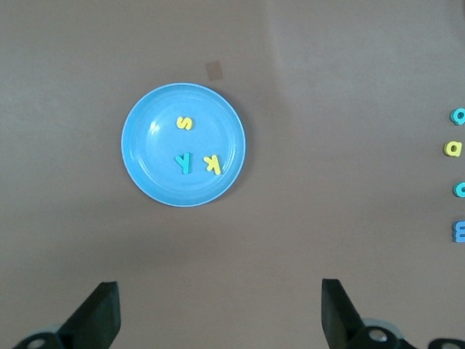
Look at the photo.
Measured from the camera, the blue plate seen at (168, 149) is 0.565 m away.
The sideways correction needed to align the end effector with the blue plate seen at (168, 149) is 0.114 m left.
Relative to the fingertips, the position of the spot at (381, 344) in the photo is lower.
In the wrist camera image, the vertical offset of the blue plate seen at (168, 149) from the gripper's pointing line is 0.040 m up.
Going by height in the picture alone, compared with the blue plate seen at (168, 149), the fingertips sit lower.
